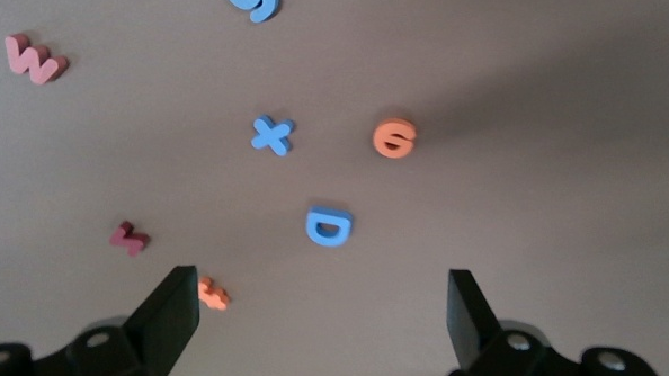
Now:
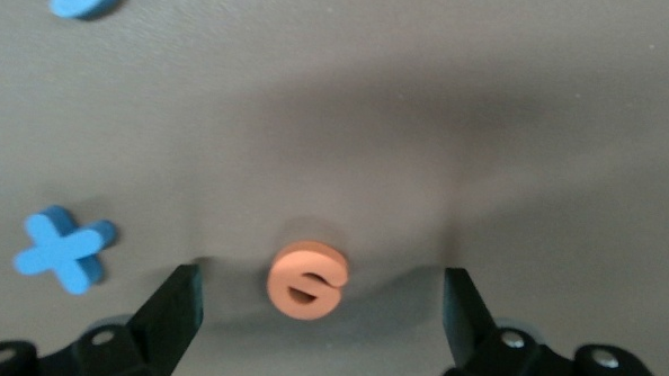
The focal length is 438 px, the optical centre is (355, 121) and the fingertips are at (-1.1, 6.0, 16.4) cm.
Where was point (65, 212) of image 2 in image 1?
[268, 117]
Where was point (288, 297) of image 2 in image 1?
[384, 147]
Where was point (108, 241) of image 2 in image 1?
[292, 128]
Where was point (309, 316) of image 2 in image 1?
[396, 156]
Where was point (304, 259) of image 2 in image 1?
[391, 127]
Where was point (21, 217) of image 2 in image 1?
[251, 121]
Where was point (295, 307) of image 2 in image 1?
[388, 151]
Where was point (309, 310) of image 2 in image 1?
[396, 152]
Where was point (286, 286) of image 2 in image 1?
[383, 141]
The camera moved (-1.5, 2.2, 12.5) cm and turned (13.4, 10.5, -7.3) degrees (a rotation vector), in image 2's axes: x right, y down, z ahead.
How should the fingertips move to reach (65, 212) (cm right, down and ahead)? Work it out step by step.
In image 1: (268, 117)
Lens distortion: small
Corrected for the turn = (268, 117) rotated by (-13.4, -10.5, 7.3) degrees = (172, 206)
Shift in x = 172 − 65 = 107 px
Pixels from centre = 172 − 355 = -183 px
Depth = (focal length × move right − pixels from centre × move ahead) / shift = (438 × (-1.5) − (-183) × 12.5) / 107 = (-657 − (-2287.5)) / 107 = 1630.5 / 107 = 15.2 cm
Right of the camera = (x − centre x) × depth / focal length = (65 − 355) × 15.2 / 438 = -10.1 cm
Down from the camera = (y − centre y) × depth / focal length = (212 − 121) × 15.2 / 438 = 3.2 cm
Offset = (right, down, depth) − fingertips = (-10.1, 3.2, 15.2) − (-1.1, 6.0, 16.4) = (-9.0, -2.8, -1.2) cm
Would closing now pinch that exact spot? no
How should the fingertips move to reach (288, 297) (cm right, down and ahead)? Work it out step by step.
In image 1: (384, 147)
Lens distortion: small
Corrected for the turn = (384, 147) rotated by (-13.4, -10.5, 7.3) degrees = (292, 252)
Shift in y = 252 − 297 = -45 px
Pixels from centre = 252 − 121 = 131 px
Depth = (focal length × move down − pixels from centre × move ahead) / shift = (438 × 2.2 − 131 × 12.5) / (-45) = (963.6 − 1637.5) / (-45) = -673.9 / (-45) = 15.0 cm
Right of the camera = (x − centre x) × depth / focal length = (288 − 355) × 15.0 / 438 = -2.3 cm
Down from the camera = (y − centre y) × depth / focal length = (297 − 121) × 15.0 / 438 = 6.0 cm
Offset = (right, down, depth) − fingertips = (-2.3, 6.0, 15.0) − (-1.1, 6.0, 16.4) = (-1.2, 0.0, -1.4) cm
Would closing now pinch that exact spot? yes
